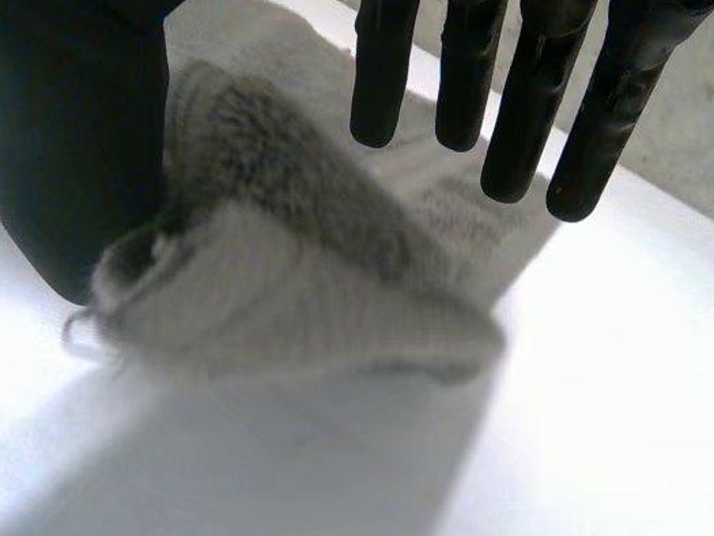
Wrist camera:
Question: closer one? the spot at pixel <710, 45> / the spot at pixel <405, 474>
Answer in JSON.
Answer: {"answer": "spot at pixel <405, 474>"}

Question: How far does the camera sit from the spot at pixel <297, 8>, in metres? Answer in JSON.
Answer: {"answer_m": 0.595}

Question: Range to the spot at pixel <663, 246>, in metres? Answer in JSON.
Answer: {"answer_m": 0.492}

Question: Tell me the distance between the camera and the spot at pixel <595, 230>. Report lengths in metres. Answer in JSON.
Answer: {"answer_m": 0.469}

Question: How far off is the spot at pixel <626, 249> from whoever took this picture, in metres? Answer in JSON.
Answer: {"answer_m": 0.466}

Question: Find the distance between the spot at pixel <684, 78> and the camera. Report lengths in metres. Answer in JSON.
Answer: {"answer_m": 0.533}

